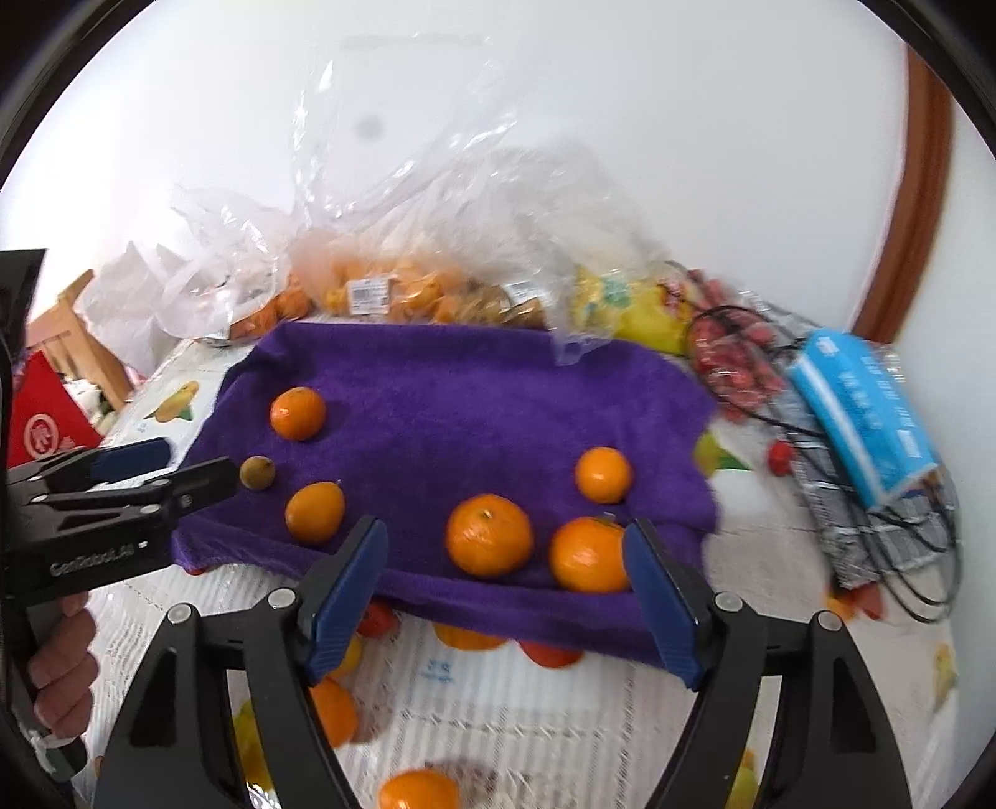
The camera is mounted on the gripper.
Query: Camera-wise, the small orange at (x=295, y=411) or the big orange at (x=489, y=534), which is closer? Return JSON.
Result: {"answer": "big orange"}
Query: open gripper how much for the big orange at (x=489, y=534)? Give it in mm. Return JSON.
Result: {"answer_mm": 44}
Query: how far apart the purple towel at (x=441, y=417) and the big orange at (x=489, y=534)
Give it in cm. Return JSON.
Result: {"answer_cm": 12.3}
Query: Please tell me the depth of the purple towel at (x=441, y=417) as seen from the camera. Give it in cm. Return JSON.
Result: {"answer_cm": 28.0}
